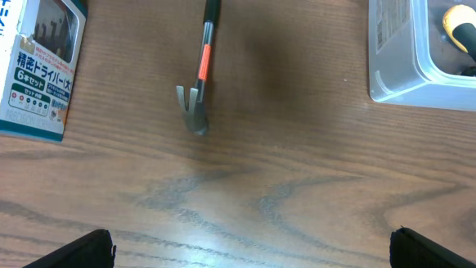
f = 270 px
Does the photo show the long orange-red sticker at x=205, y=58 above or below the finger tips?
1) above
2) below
1

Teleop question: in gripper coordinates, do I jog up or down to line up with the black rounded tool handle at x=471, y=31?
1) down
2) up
2

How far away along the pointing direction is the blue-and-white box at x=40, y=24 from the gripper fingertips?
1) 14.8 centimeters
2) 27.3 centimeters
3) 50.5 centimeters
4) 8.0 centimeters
1

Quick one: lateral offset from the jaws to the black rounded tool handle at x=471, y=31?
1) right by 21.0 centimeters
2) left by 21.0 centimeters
1

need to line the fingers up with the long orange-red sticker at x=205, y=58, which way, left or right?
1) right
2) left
2

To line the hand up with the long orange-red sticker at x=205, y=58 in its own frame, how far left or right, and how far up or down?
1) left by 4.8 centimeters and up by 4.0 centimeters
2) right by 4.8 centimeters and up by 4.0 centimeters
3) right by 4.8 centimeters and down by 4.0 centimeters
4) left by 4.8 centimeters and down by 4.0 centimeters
1

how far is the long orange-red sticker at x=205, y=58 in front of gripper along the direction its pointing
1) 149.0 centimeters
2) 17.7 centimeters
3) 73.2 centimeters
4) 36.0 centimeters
2

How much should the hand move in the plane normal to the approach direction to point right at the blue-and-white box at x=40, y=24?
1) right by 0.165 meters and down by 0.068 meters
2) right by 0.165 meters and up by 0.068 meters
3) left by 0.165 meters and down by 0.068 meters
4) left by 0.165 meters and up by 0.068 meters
4

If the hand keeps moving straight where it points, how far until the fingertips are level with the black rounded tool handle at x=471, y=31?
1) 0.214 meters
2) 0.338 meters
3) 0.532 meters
1

